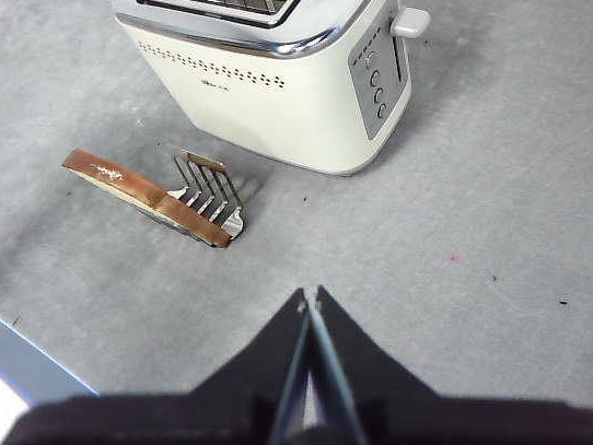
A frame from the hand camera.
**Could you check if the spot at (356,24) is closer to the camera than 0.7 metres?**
yes

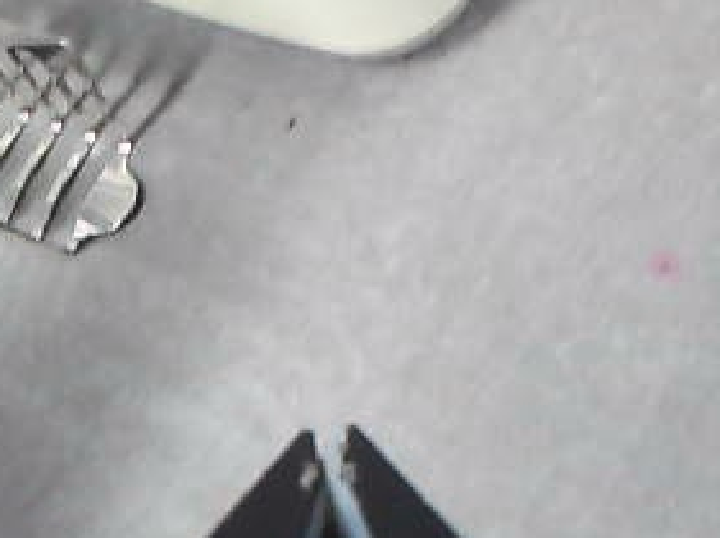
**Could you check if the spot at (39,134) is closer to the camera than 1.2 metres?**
yes

